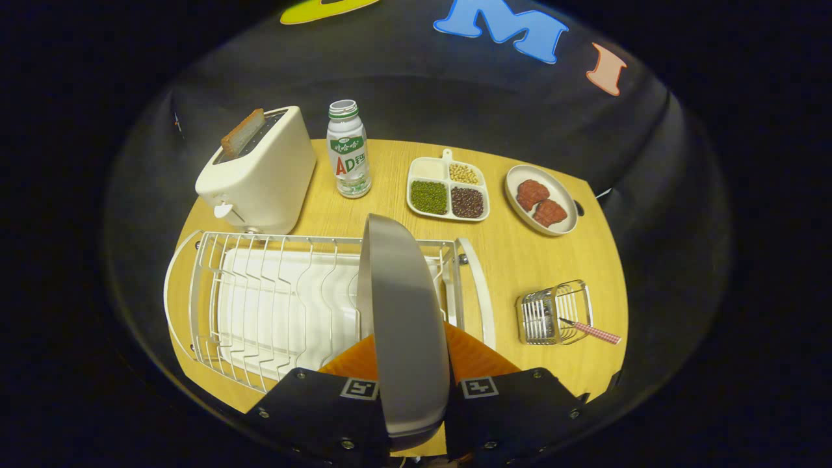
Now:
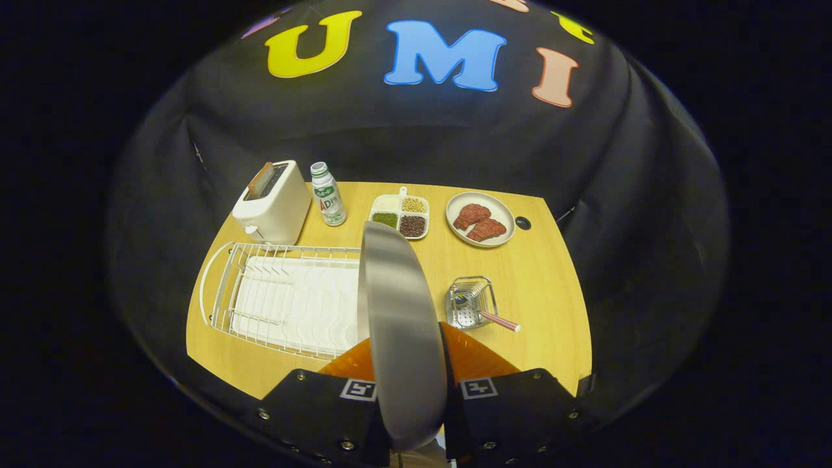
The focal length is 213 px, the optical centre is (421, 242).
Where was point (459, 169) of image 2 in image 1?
[507, 137]
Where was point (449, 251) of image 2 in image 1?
[514, 239]
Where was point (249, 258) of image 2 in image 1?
[226, 251]
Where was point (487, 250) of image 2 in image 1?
[553, 239]
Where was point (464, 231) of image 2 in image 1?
[529, 213]
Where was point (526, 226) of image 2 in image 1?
[580, 212]
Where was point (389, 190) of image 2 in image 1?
[427, 153]
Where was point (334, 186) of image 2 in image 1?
[363, 137]
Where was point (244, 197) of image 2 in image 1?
[215, 160]
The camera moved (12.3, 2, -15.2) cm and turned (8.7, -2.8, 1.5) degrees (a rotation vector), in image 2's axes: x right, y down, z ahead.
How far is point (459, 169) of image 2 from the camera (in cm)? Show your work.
Same point in image 1: (507, 137)
Lens distortion: too large to triangulate
Depth ≈ 66.2 cm
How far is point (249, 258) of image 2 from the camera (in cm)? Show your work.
Same point in image 1: (226, 251)
Lens distortion: too large to triangulate
Depth ≈ 41.1 cm
